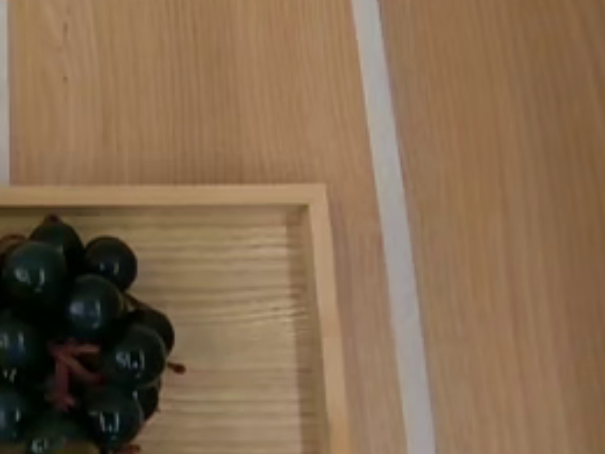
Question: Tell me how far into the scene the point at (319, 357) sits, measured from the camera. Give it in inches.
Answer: About 13.6 in from the camera.

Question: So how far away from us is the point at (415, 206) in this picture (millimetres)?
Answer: About 393 mm.

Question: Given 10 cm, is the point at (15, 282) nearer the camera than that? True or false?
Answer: false

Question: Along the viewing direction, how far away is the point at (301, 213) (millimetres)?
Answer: Estimated at 363 mm.

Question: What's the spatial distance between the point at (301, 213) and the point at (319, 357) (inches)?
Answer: 2.3 in or so.

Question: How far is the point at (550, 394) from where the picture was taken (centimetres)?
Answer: 38.7 cm.

